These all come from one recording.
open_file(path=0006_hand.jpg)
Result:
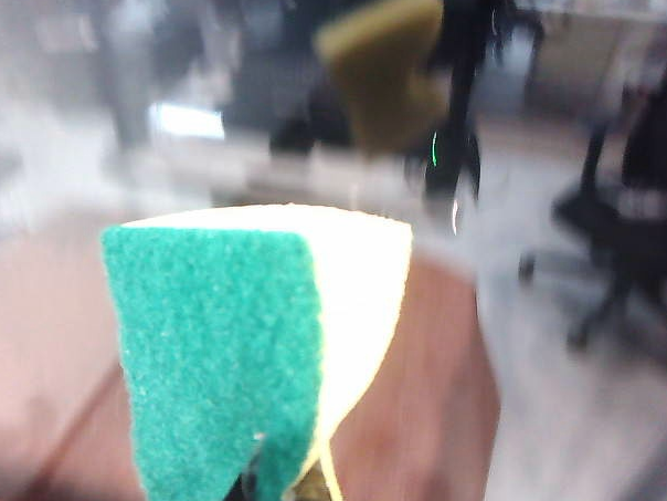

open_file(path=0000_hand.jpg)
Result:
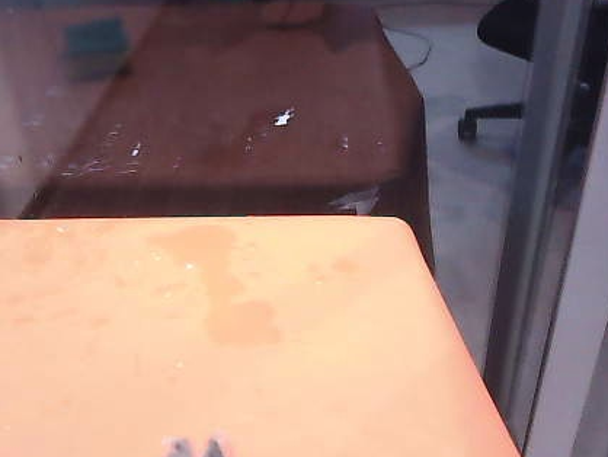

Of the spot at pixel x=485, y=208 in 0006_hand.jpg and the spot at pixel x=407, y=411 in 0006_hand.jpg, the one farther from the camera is the spot at pixel x=485, y=208 in 0006_hand.jpg.
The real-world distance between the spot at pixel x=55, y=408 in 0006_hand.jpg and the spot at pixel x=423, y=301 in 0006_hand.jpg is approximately 50.6 centimeters.
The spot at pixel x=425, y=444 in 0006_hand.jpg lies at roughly 57.2 centimeters from the camera.
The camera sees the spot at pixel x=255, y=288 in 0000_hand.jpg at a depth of 41.1 centimeters.
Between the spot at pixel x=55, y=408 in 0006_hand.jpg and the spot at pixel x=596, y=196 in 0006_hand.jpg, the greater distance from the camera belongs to the spot at pixel x=596, y=196 in 0006_hand.jpg.
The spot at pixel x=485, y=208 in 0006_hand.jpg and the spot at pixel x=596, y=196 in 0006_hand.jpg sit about 78.4 centimeters from each other.
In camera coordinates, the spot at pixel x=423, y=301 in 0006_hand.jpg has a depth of 77.4 centimeters.
